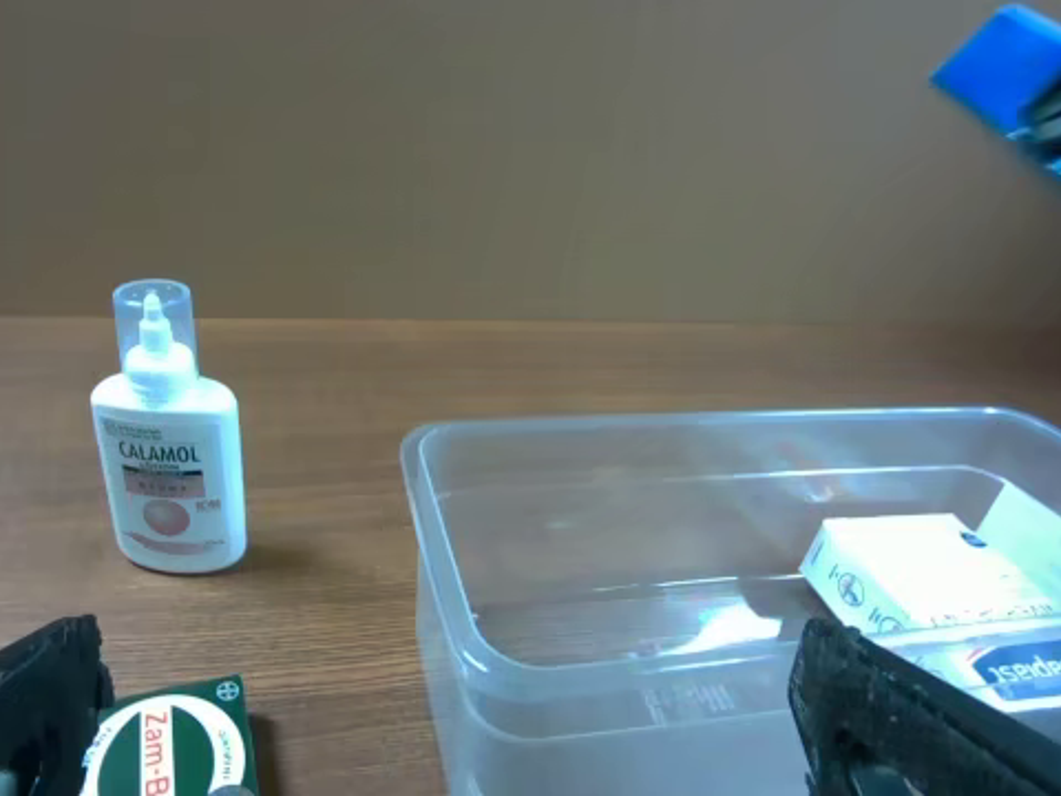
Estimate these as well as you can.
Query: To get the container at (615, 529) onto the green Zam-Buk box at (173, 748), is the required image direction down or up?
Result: Down
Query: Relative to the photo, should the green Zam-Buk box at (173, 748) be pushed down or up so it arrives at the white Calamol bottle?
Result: Up
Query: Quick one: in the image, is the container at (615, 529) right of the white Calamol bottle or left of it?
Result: Right
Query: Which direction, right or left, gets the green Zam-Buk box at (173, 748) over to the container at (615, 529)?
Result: Right
